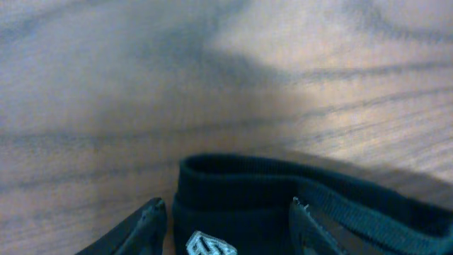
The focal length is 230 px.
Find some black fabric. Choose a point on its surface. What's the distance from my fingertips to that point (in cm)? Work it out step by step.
Where the fingertips would meet: at (225, 209), depth ≈ 9.5 cm
Black fabric: at (238, 190), depth ≈ 9.5 cm
Ahead = object depth - fingertip depth = 9.5 - 9.5 = 0.0 cm
Right of the fingertips ≈ 0.5 cm
Down from the fingertips ≈ -0.8 cm
Total distance = √(ahead² + right² + down²) = √(0.0² + 0.5² + (-0.8)²) = 0.9 cm
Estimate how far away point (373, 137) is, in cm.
11.1
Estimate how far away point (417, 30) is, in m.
0.120
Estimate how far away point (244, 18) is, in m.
0.112
